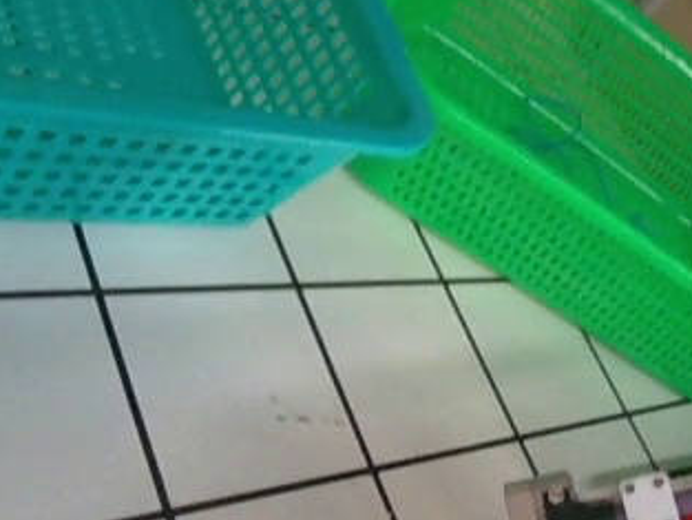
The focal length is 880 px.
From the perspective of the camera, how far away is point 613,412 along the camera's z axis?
506 mm

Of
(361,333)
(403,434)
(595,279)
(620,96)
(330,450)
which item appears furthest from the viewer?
(620,96)

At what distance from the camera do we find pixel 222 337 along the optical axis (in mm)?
394

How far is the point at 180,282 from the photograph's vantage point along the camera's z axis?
1.315ft

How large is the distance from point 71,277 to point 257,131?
0.111 metres

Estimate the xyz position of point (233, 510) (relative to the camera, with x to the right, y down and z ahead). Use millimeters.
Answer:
(-44, 99, 344)

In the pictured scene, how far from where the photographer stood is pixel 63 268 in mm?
374

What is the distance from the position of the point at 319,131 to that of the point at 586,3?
1.187 feet

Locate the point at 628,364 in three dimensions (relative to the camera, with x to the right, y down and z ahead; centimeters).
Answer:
(18.2, 6.6, 54.4)

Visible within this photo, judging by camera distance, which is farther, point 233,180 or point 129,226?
point 129,226

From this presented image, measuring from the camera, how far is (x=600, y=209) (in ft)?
1.428

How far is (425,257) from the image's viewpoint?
50.2 centimetres

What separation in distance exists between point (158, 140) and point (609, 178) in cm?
43.2

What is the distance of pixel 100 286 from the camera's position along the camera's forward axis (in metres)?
0.377

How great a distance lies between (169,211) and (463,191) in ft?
0.527

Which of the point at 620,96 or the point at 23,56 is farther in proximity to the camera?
the point at 620,96

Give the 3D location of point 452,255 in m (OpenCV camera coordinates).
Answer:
(0.063, -0.002, 0.514)

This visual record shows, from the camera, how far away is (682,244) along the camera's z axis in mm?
670

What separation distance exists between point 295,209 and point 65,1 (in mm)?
153

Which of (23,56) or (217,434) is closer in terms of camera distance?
(217,434)

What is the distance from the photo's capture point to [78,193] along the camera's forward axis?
35.8 centimetres

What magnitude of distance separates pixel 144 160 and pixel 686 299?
299 mm

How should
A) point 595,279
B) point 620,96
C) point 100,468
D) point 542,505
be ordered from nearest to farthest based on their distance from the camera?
point 542,505 < point 100,468 < point 595,279 < point 620,96
